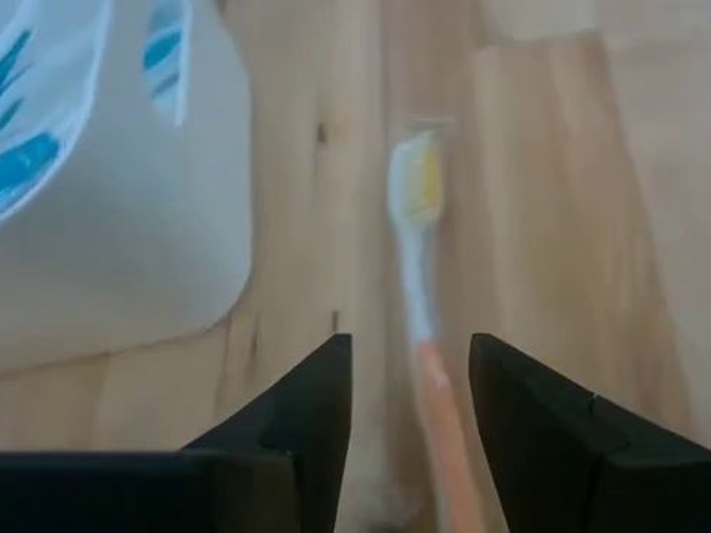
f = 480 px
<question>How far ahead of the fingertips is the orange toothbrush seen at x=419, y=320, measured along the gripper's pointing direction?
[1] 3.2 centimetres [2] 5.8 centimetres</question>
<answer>[1] 3.2 centimetres</answer>
